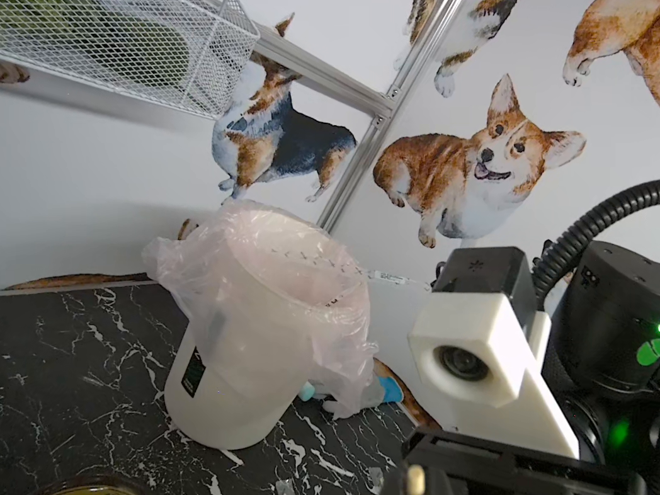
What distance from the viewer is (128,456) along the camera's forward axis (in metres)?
0.525

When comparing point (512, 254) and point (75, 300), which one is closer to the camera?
point (512, 254)

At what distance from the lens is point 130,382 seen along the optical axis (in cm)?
60.7

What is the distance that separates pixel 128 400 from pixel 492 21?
32.47 inches

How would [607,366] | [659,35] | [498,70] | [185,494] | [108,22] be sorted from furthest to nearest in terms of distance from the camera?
[498,70] → [659,35] → [185,494] → [108,22] → [607,366]

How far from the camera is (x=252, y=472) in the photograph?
56.9 centimetres

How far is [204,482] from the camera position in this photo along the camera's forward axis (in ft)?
1.751

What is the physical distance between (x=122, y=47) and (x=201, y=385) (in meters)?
0.339

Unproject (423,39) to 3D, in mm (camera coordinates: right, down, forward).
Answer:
(194, -393, 835)

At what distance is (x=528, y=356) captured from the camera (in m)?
0.124

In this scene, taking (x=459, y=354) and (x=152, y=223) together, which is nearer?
(x=459, y=354)

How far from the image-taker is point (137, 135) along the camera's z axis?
25.83 inches

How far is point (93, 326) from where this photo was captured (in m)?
0.654

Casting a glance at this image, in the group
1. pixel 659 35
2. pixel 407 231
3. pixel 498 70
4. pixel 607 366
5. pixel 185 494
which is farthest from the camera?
pixel 407 231

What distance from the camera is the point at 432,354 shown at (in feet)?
0.434

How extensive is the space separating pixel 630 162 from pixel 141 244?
0.807 metres

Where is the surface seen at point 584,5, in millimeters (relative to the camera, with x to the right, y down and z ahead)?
(440, -393, 661)

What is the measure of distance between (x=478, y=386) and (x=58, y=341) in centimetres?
61.7

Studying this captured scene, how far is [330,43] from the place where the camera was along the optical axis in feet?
2.410

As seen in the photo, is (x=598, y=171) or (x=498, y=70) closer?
(x=598, y=171)

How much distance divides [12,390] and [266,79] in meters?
0.497

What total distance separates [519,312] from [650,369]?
0.372 ft

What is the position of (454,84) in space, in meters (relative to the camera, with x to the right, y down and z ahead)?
(0.255, -0.308, 0.820)
